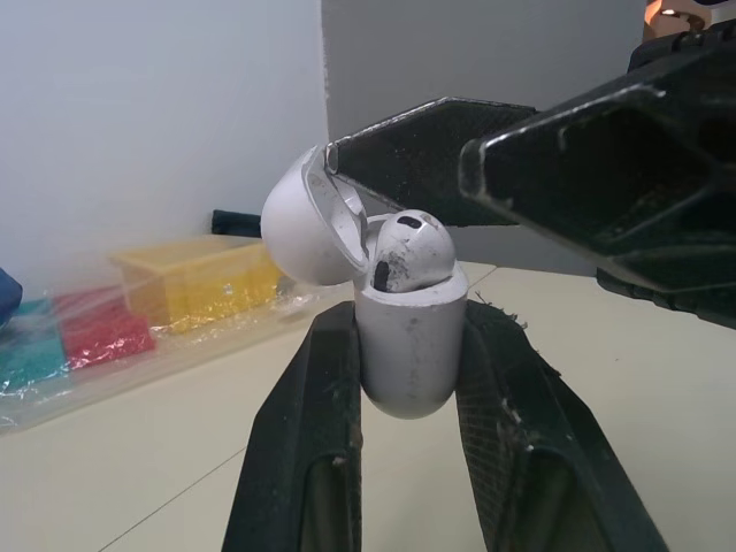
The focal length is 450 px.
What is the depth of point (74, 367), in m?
0.385
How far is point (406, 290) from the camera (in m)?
0.072
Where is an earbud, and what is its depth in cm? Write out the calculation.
Pixel: (415, 250)
Edges: (375, 251), (454, 251)
Size in pixels = 454 - 375 = 79 px
True size ~ 1.3 cm
Distance from the camera = focal length * true size / size in pixels = 450 * 1.3 / 79 = 7.4 cm
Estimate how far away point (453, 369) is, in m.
0.078
